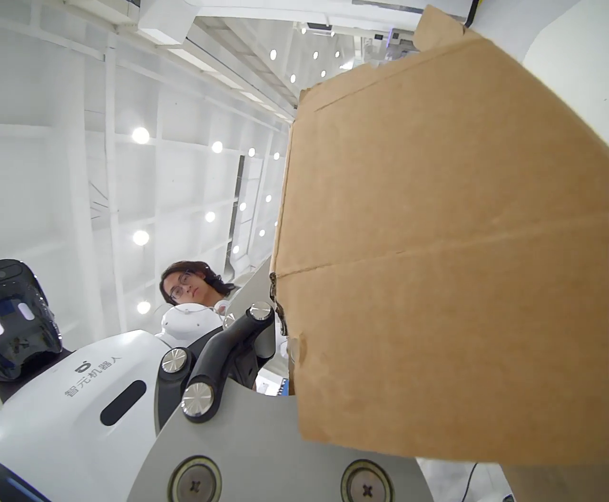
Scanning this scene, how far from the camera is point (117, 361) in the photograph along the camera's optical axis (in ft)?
1.100

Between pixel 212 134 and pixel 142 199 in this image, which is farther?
pixel 212 134

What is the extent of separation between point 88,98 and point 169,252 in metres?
2.399

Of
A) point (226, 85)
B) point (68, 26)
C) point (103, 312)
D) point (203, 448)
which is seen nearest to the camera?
point (203, 448)

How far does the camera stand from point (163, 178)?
3.588 metres

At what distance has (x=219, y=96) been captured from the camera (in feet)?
13.101

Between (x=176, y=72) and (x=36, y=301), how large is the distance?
4159 mm

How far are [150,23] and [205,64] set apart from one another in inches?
35.72

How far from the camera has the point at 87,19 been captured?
7.487 feet

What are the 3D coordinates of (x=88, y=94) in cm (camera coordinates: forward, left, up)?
(256.4, 240.3, 181.5)

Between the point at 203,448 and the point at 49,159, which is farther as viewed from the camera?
the point at 49,159

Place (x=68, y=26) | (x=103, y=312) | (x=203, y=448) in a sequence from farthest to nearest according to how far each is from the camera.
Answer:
(x=103, y=312), (x=68, y=26), (x=203, y=448)

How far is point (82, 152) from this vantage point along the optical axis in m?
2.655

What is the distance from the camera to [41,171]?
2.445 meters

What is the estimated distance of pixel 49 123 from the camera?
237.5cm

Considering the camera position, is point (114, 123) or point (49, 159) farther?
point (114, 123)

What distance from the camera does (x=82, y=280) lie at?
3.016 m

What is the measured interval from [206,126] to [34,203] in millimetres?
2633

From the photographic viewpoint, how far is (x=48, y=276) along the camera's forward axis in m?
2.724

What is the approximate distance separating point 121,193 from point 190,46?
86.39 inches

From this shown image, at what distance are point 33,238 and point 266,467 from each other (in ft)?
12.864

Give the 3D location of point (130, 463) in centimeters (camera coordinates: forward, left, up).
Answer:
(25.9, 19.3, -26.6)

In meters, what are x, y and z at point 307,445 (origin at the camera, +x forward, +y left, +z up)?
(0.052, -0.004, -0.047)
